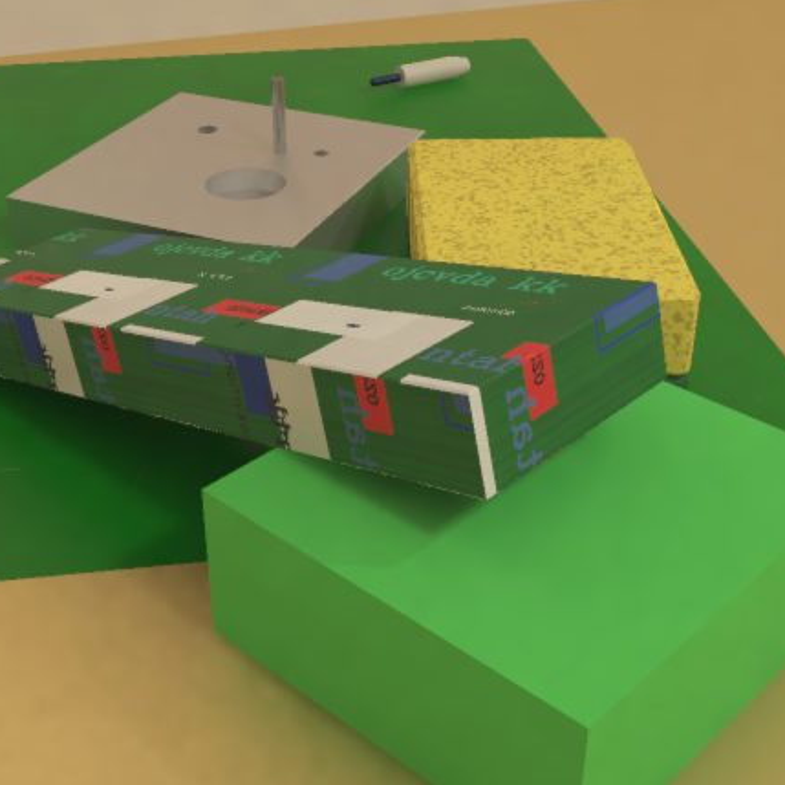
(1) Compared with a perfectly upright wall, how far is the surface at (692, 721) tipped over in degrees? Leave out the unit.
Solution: 0
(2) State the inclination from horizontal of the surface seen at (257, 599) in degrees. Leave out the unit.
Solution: 90
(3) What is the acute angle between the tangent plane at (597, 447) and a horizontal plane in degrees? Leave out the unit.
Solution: 0
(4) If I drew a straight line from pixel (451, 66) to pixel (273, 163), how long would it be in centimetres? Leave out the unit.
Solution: 15.3
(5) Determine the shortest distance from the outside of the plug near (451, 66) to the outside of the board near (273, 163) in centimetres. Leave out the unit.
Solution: 7.5
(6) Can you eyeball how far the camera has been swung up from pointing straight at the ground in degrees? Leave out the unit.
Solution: 58
